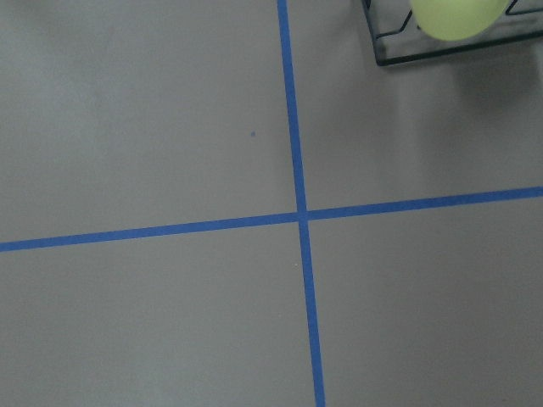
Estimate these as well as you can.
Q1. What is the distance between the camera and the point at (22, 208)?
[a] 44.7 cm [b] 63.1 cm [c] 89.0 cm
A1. a

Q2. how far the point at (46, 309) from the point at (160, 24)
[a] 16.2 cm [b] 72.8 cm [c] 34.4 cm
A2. c

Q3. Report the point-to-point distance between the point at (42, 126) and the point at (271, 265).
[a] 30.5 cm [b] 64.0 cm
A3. a

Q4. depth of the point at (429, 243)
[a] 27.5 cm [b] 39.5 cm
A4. b

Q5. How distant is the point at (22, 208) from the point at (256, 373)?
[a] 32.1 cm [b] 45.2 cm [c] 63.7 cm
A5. a

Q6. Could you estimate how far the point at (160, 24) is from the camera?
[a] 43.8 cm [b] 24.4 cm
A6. a

